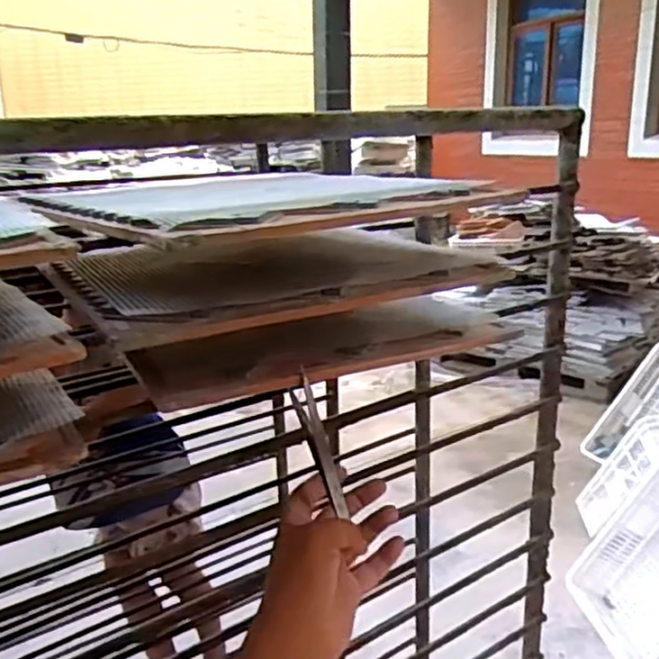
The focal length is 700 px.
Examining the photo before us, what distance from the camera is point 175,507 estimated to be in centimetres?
119.2

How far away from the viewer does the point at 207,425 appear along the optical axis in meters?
1.28

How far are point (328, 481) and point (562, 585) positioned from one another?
6.187 feet

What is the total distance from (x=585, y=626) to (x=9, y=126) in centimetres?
206.3

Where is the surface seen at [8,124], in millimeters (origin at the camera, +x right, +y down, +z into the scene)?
(-169, -108, 371)

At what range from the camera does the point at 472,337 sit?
56.0 centimetres

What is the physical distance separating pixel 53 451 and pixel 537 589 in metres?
0.64

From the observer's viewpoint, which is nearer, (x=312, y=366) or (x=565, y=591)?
(x=312, y=366)

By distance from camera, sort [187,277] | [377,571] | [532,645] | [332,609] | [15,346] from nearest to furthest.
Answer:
[15,346] → [332,609] → [377,571] → [187,277] → [532,645]

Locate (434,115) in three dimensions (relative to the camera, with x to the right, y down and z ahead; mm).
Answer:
(83, -170, 558)

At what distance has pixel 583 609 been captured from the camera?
6.618 ft

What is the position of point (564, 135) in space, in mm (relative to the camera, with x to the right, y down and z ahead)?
(222, -183, 663)

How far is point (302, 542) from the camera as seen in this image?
1.389ft

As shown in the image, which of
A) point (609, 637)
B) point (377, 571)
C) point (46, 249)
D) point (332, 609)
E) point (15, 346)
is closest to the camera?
point (46, 249)

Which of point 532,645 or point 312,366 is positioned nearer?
point 312,366

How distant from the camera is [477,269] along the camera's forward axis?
52.4 centimetres

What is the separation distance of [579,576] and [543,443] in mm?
1531

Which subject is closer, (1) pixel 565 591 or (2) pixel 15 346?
(2) pixel 15 346

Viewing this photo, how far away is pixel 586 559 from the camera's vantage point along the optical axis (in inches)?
82.99

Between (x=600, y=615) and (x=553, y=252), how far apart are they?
1.67 metres

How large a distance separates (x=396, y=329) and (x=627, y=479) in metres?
1.95

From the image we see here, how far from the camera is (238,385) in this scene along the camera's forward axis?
0.47 metres

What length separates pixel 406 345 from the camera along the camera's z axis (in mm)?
540
